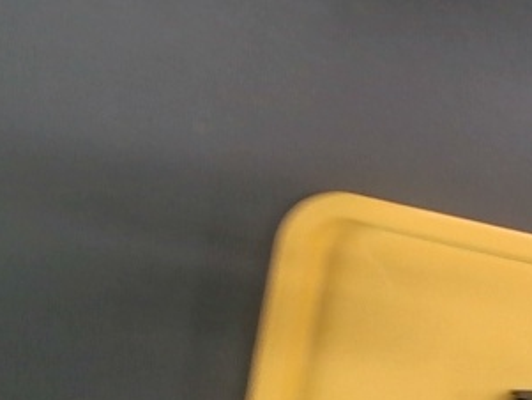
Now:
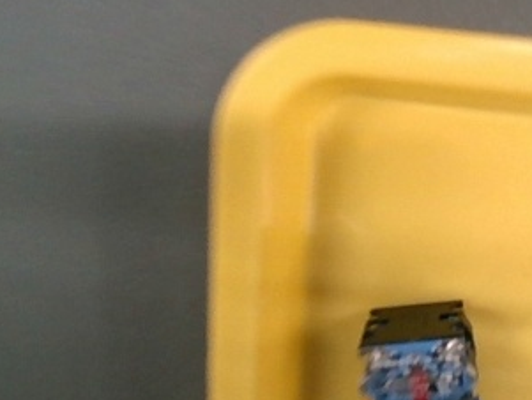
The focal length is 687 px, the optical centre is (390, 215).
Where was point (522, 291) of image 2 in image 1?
[429, 337]
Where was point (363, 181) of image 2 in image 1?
[349, 270]
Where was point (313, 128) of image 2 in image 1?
[326, 240]
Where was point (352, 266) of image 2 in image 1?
[338, 315]
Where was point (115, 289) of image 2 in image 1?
[201, 315]
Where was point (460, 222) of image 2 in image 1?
[399, 297]
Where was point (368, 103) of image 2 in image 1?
[356, 230]
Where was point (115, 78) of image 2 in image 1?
[221, 201]
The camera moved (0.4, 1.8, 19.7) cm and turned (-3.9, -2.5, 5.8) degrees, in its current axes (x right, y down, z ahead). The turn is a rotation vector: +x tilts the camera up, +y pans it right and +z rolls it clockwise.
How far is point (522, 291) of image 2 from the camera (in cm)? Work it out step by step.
Same point in image 1: (429, 337)
Lens distortion: small
Corrected for the turn = (429, 337) rotated by (3.9, 2.5, -5.8) degrees = (468, 284)
Parallax in x = 468 - 522 = -54 px
Pixels from centre = 468 - 390 = 78 px
Depth = (focal length · move right - pixels from centre · move ahead) / parallax = (687 · 0.4 - 78 · 19.7) / (-54) = (274.8 - 1536.6) / (-54) = -1261.8 / (-54) = 23.4 cm
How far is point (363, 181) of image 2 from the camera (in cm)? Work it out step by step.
Same point in image 1: (349, 270)
Lens distortion: small
Corrected for the turn = (349, 270) rotated by (3.9, 2.5, -5.8) degrees = (382, 225)
Parallax in y = 225 - 181 = 44 px
Pixels from centre = 225 - 215 = 10 px
Depth = (focal length · move down - pixels from centre · move ahead) / parallax = (687 · 1.8 - 10 · 19.7) / 44 = (1236.6 - 197) / 44 = 1039.6 / 44 = 23.6 cm
